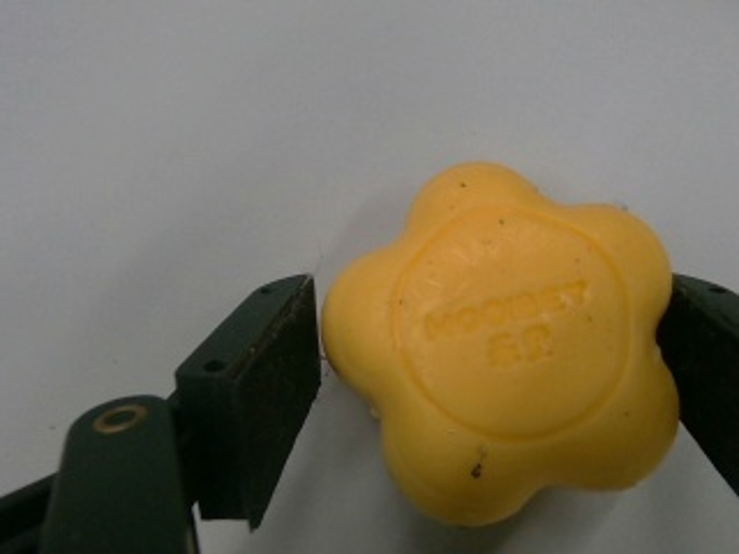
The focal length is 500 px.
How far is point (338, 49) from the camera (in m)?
0.14
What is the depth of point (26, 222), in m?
0.13
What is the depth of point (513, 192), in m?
0.09
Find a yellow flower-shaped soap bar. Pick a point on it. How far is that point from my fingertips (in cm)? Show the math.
Where the fingertips would meet: pixel (477, 310), depth ≈ 11.4 cm
Yellow flower-shaped soap bar: pixel (490, 319), depth ≈ 8.0 cm
Forward = object depth − fingertip depth = 8.0 − 11.4 = -3.4 cm
Right of the fingertips ≈ -0.1 cm
Down from the fingertips ≈ -0.1 cm
Total distance = √(forward² + right² + down²) = √((-3.4)² + (-0.1)² + (-0.1)²) = 3.4 cm
